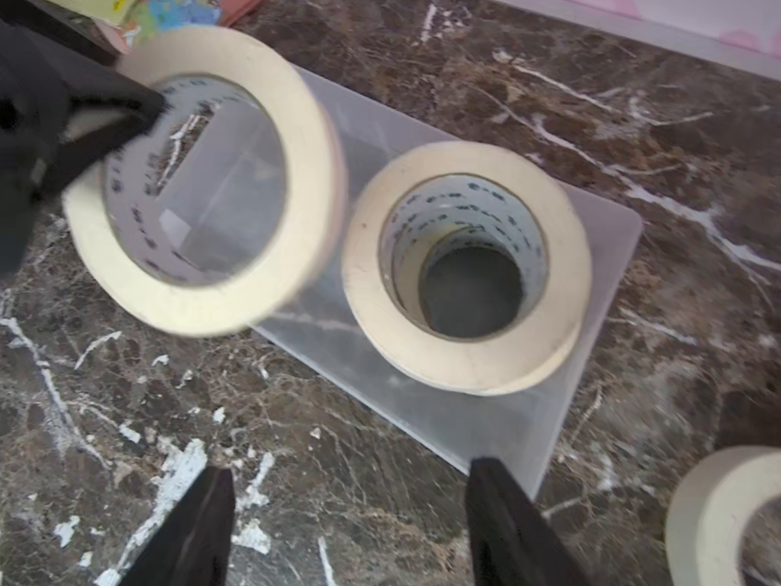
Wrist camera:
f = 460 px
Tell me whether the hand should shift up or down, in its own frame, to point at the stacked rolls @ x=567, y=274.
Down
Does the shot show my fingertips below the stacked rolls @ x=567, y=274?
Yes
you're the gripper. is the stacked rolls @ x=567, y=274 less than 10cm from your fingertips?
No
